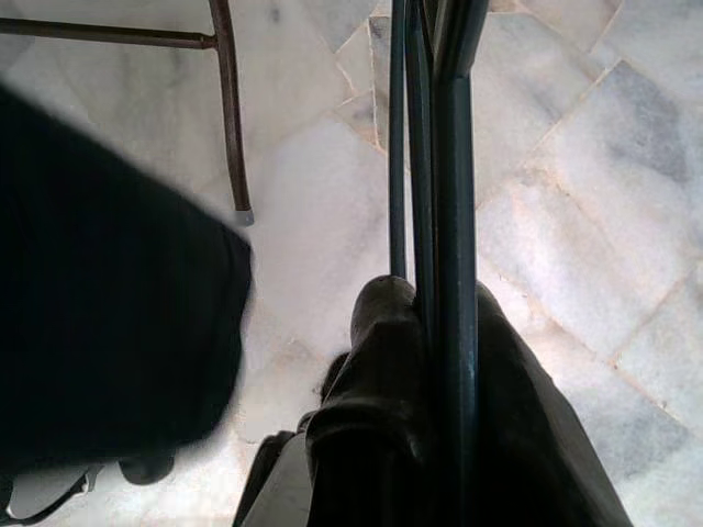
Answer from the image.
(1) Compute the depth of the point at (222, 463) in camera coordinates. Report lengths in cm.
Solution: 59.9 centimetres
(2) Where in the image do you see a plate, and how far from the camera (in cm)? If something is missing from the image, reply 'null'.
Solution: null
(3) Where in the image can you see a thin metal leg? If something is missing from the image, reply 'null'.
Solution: (229, 109)
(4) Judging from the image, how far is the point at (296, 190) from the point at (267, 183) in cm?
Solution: 4.3 centimetres
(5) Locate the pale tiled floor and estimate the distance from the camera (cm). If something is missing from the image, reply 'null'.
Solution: (572, 199), 63.5 centimetres
